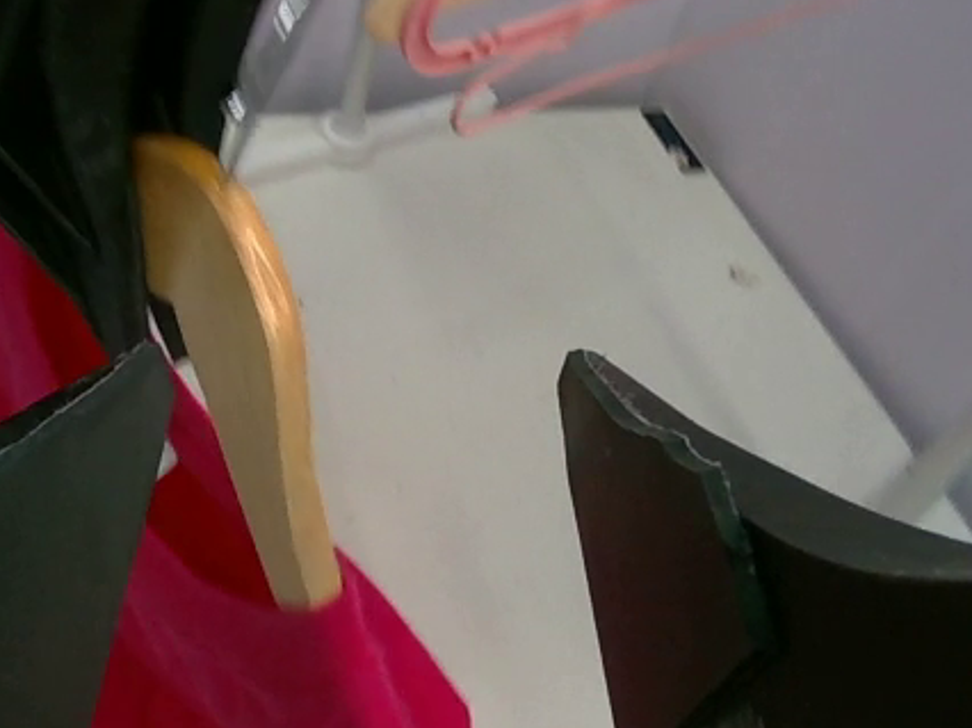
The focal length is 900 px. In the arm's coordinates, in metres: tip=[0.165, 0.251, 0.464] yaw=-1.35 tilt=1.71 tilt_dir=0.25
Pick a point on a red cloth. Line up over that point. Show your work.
Red cloth: pixel (243, 690)
Where the gripper would land: (293, 640)
Error right in the image ≈ -0.010 m
Error up in the image ≈ 0.003 m
Image right, in the arm's axes = (cos(yaw), sin(yaw)) = (cos(-1.35), sin(-1.35)) = (0.219, -0.976)
Image up, in the arm's axes = (-sin(yaw), cos(yaw)) = (0.976, 0.219)
Move = error right · image right + error up · image up = -0.010 · (0.219, -0.976) + 0.003 · (0.976, 0.219) = (0.001, 0.010) m
Goal = tip + move = (0.165, 0.251) + (0.001, 0.010) = (0.166, 0.261) m
Distance to move = √(0.001² + 0.010²) = 0.010 m
Lined up already (within 0.02 m)? 0.010 < 0.02, so yes
